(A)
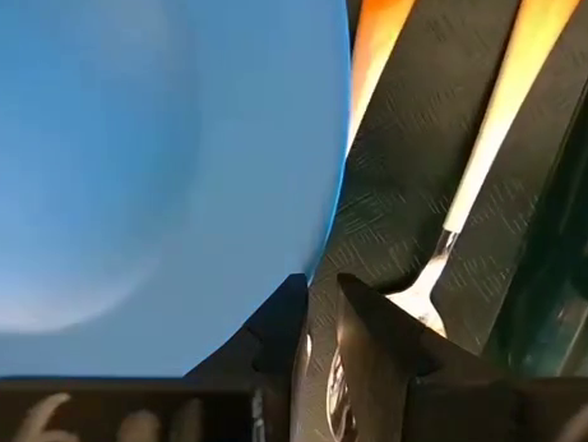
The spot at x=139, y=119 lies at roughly 122 millimetres from the camera.
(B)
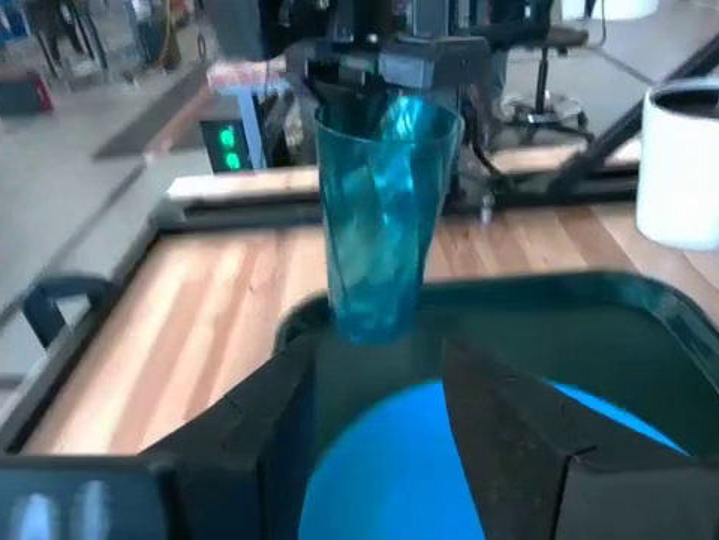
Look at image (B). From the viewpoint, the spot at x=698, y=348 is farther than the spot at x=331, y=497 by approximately 93 millimetres.
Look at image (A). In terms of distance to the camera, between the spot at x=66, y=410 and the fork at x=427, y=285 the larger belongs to the fork at x=427, y=285.
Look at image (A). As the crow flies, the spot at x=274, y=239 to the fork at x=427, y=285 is 49 millimetres.
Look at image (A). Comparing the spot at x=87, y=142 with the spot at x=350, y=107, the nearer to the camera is the spot at x=350, y=107.
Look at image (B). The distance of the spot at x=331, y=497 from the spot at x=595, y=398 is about 193 millimetres.
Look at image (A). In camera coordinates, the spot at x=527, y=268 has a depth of 119 millimetres.
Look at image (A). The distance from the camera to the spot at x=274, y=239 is 123 millimetres.
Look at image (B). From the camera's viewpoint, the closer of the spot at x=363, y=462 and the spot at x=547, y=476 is the spot at x=547, y=476.
